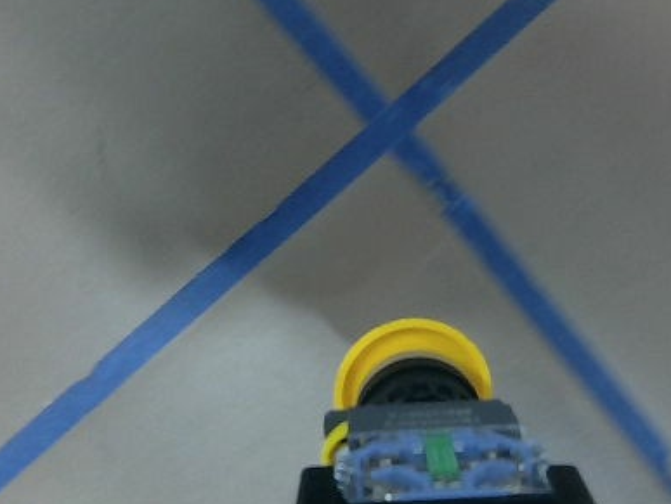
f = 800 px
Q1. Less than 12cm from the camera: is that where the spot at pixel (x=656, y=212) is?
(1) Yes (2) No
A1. 2

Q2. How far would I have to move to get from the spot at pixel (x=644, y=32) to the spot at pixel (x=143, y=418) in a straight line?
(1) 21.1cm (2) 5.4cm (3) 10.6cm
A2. 1

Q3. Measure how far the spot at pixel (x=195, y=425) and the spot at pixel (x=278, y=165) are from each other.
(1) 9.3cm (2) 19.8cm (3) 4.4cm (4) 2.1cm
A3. 1

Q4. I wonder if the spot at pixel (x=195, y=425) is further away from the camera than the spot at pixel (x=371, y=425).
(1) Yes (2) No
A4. 1

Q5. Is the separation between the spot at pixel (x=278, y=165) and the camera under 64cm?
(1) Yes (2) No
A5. 1

